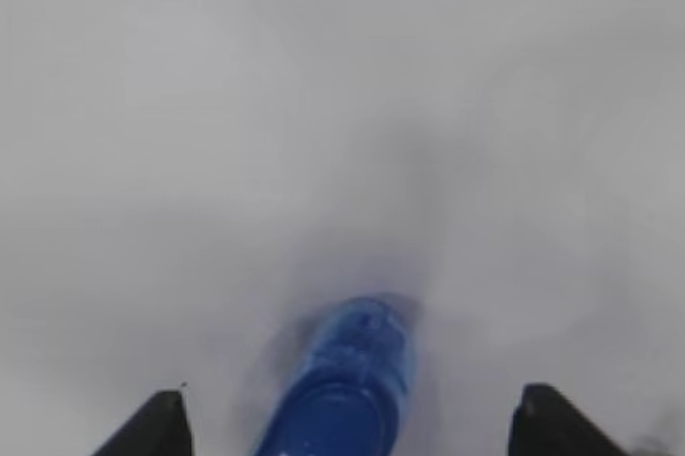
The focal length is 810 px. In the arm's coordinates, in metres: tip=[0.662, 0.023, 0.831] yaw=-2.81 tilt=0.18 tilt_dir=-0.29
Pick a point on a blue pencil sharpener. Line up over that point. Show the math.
Blue pencil sharpener: pixel (334, 415)
Where the gripper would land: (347, 398)
Offset right in the image ≈ -0.002 m
Offset up in the image ≈ -0.003 m
Image right, in the arm's axes = (cos(yaw), sin(yaw)) = (cos(-2.81), sin(-2.81)) = (-0.946, -0.326)
Image up, in the arm's axes = (-sin(yaw), cos(yaw)) = (0.326, -0.946)
Move = offset right × image right + offset up × image up = -0.002 × (-0.946, -0.326) + (-0.003) × (0.326, -0.946) = (0.001, 0.003) m
Goal = tip + move = (0.662, 0.023) + (0.001, 0.003) = (0.663, 0.026) m
Distance to move = √(0.001² + 0.003²) = 0.003 m
Lined up already (within 0.02 m)? 0.003 < 0.02, so yes
